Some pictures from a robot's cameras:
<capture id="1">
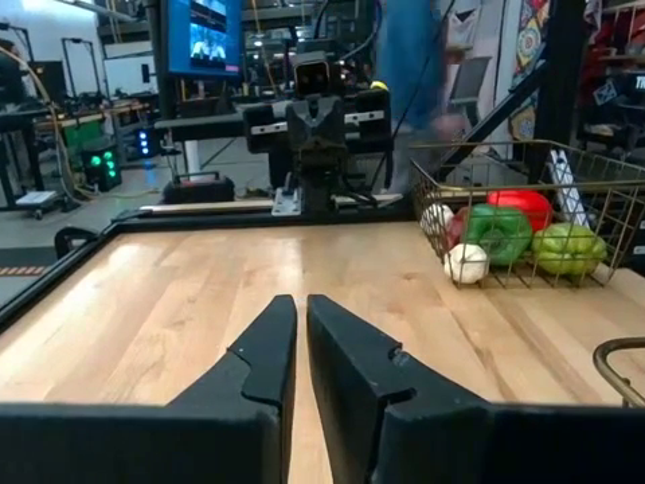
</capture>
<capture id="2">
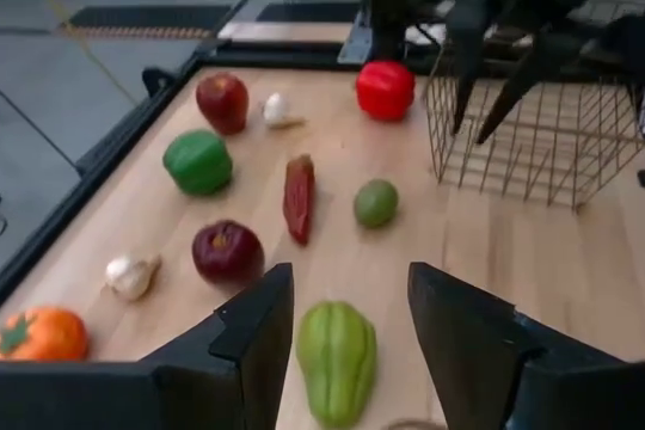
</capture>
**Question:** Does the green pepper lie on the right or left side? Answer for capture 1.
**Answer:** right

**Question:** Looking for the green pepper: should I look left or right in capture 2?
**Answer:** left

